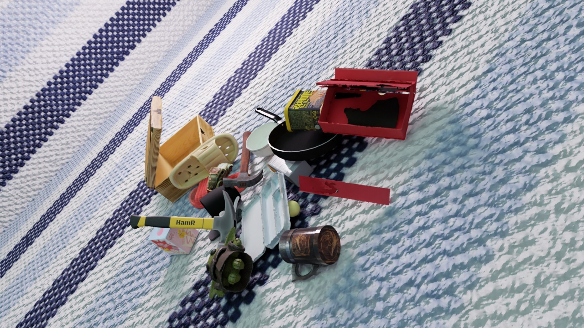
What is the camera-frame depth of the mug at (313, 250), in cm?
88.2
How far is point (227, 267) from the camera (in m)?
0.953
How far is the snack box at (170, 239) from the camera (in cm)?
123.0
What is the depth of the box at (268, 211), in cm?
105.3
